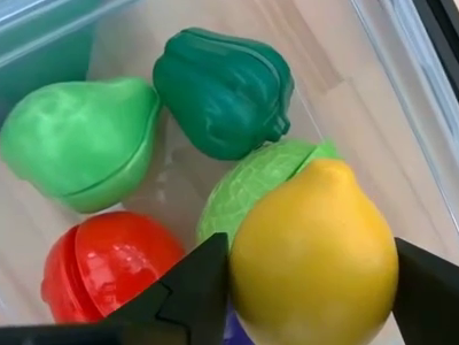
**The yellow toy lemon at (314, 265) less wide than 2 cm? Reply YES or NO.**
NO

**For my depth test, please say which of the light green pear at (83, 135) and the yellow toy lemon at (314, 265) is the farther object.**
the light green pear

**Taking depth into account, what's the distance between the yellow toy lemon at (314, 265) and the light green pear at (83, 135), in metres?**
0.092 m

